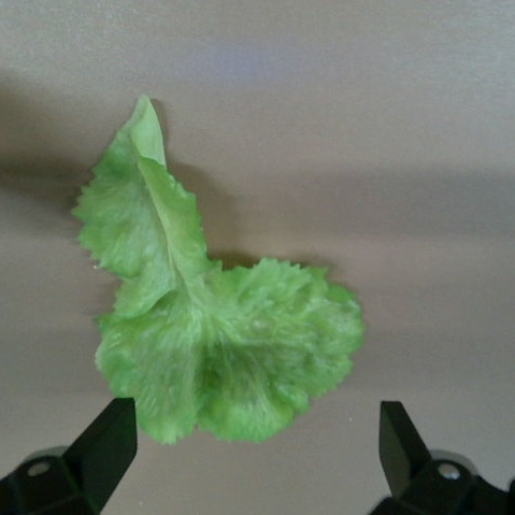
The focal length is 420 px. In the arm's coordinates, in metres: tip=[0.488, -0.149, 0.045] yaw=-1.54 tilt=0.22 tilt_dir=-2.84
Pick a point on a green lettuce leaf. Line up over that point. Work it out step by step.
Green lettuce leaf: pixel (219, 351)
Where the gripper would land: (260, 355)
Offset right in the picture ≈ -0.020 m
Offset up in the picture ≈ 0.004 m
Picture right, in the arm's axes = (cos(yaw), sin(yaw)) = (cos(-1.54), sin(-1.54)) = (0.031, -1.000)
Picture up, in the arm's axes = (-sin(yaw), cos(yaw)) = (1.000, 0.031)
Move = offset right × picture right + offset up × picture up = -0.020 × (0.031, -1.000) + 0.004 × (1.000, 0.031) = (0.003, 0.020) m
New position = tip + move = (0.488, -0.149) + (0.003, 0.020) = (0.491, -0.129) m
Length of the move = √(0.003² + 0.020²) = 0.02022 m
Lined up to begin with (within 0.02 m)? 0.02022 ≥ 0.02, so no
